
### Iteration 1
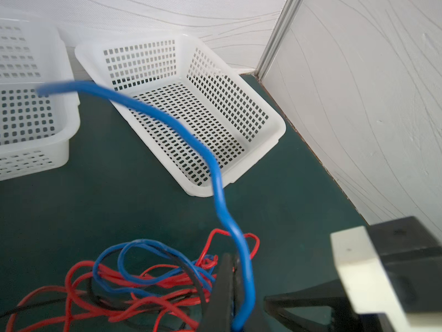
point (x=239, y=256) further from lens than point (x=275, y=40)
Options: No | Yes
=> No
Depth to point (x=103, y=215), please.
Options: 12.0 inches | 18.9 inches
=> 12.0 inches
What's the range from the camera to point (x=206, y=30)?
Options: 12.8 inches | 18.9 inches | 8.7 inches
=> 18.9 inches

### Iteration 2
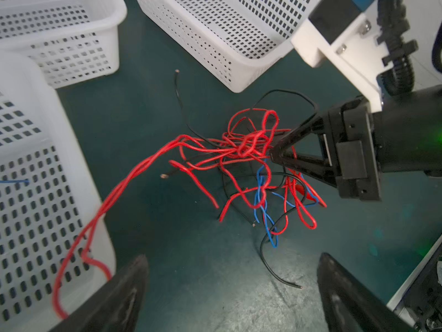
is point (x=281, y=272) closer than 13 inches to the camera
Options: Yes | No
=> Yes
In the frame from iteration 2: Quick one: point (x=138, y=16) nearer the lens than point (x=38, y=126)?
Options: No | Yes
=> No
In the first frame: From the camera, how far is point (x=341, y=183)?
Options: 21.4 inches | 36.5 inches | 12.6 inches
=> 21.4 inches
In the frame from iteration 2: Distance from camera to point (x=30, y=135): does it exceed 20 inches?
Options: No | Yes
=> No
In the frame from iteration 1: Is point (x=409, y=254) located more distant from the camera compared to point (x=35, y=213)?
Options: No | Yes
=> No
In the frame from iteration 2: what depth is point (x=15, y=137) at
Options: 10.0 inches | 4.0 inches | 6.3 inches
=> 10.0 inches
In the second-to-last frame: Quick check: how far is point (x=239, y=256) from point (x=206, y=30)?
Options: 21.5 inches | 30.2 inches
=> 21.5 inches
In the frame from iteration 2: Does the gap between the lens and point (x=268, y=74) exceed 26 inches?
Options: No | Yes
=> No
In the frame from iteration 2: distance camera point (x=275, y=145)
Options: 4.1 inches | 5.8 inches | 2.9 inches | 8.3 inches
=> 8.3 inches
